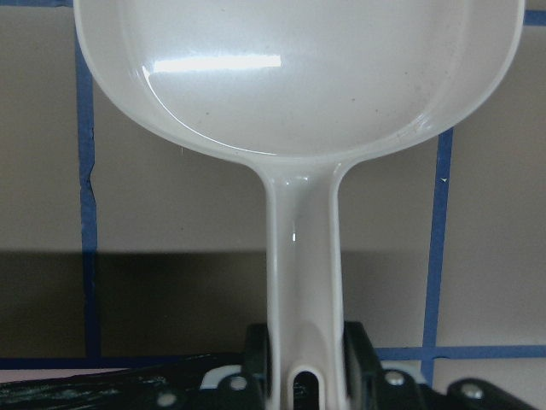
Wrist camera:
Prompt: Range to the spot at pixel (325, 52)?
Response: 235 mm

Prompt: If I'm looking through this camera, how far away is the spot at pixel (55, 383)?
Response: 241 mm

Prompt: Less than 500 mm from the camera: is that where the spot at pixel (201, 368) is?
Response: Yes

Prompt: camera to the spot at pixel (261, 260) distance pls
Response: 274 mm

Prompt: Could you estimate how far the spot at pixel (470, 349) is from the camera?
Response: 293 mm

